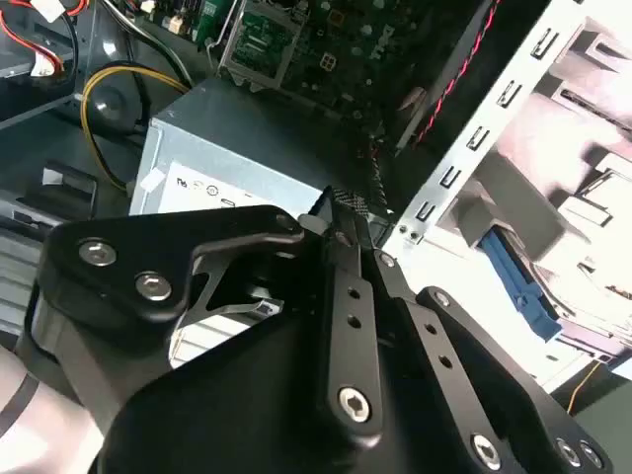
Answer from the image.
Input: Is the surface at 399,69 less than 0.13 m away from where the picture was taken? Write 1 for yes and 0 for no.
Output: 0
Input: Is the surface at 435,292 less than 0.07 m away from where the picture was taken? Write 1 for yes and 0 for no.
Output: 0
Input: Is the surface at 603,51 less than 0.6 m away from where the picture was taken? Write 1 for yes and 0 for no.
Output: 1
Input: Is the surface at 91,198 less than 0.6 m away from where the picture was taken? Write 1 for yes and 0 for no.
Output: 1
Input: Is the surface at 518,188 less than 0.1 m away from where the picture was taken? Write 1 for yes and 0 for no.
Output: 0
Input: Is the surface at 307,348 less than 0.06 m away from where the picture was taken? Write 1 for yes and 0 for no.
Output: 0
